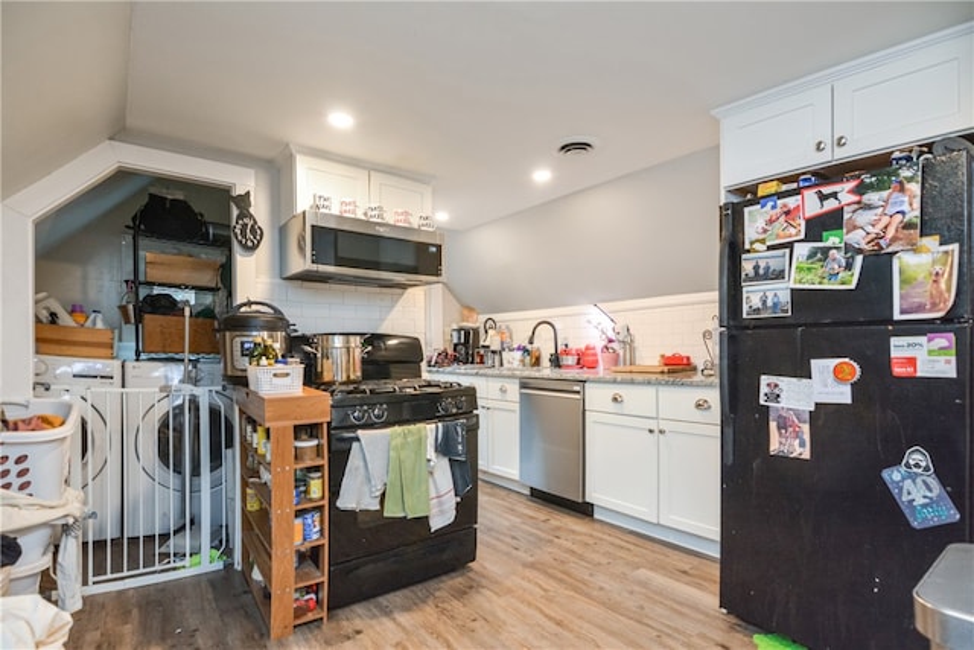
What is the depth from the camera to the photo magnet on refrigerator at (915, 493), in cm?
148.2
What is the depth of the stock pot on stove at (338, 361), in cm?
255.5
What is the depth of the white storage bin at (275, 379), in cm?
185.4
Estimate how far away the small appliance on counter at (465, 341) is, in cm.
451.6
